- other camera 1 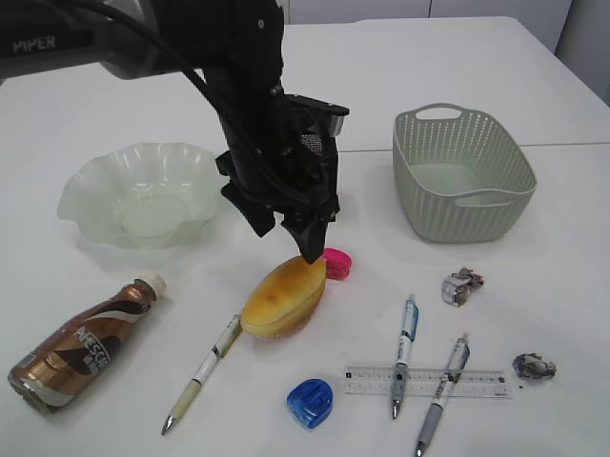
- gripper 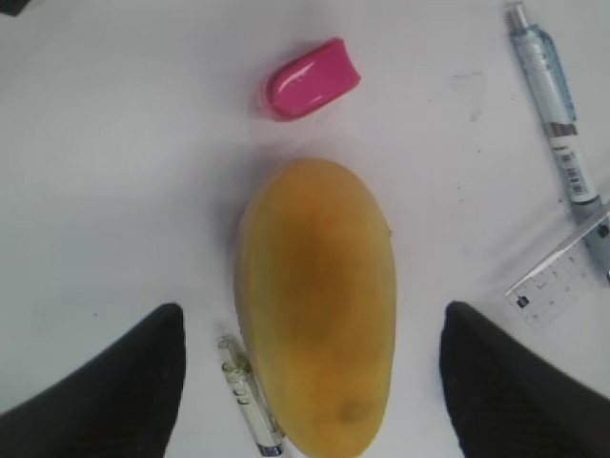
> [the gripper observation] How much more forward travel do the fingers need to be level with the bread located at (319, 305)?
0.031 meters or so.
